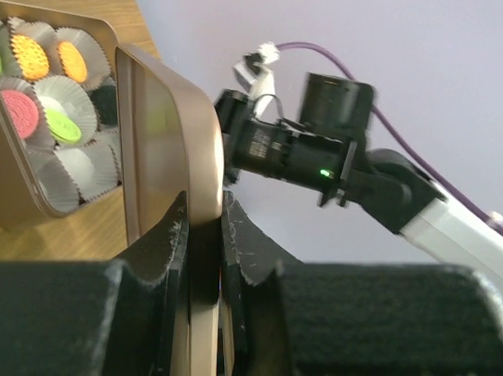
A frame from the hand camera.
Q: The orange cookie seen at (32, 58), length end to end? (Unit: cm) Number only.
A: 4.4
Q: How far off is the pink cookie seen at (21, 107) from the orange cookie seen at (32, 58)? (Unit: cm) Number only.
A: 6.3
